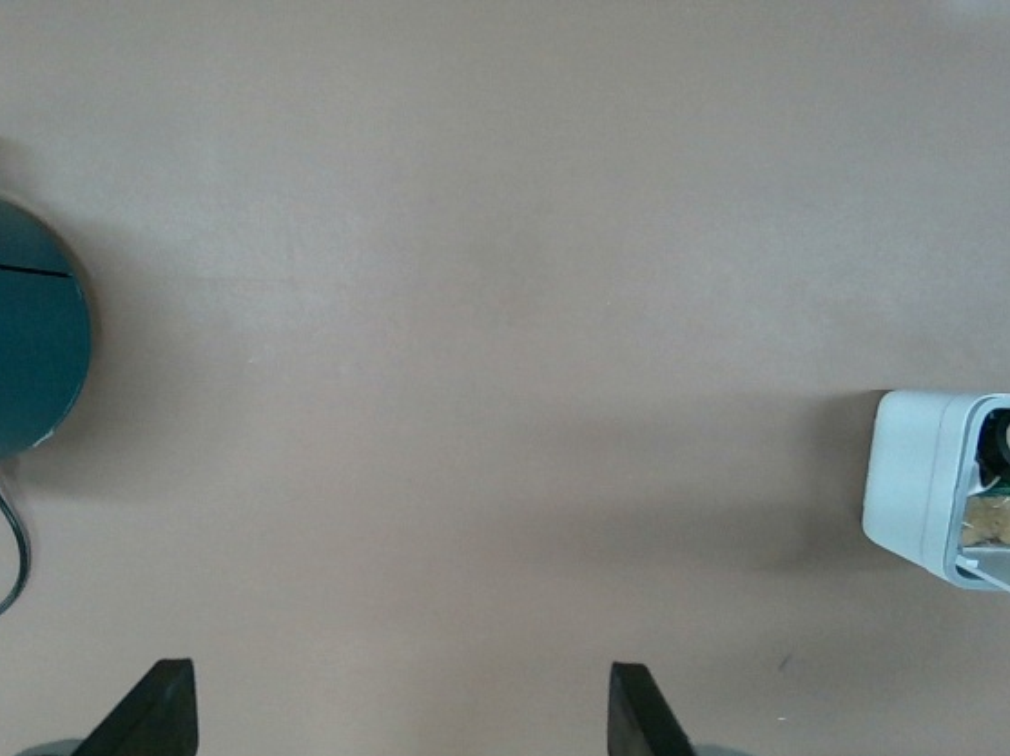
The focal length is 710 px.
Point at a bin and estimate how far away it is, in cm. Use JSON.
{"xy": [912, 490], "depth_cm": 56.2}
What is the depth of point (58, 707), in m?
0.667
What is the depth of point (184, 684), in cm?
14.4
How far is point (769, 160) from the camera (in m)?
0.595
